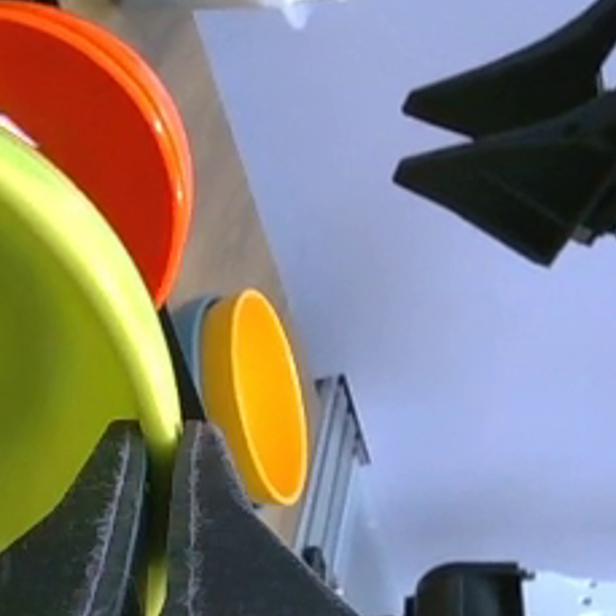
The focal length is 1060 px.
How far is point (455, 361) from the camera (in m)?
0.926
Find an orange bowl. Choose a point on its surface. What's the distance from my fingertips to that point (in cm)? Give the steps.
Where the fingertips would meet: at (166, 444), depth: about 14.9 cm
Orange bowl: at (262, 372), depth: about 58.9 cm
Forward = object depth - fingertip depth = 58.9 - 14.9 = 44.0 cm
Right of the fingertips: about 3.4 cm
Down from the fingertips: about 1.5 cm
Straight-line distance = sqrt(forward^2 + right^2 + down^2) = sqrt(44.0^2 + 3.4^2 + 1.5^2) = 44.2 cm
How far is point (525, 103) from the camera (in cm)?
51.6
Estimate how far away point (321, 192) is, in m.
0.888
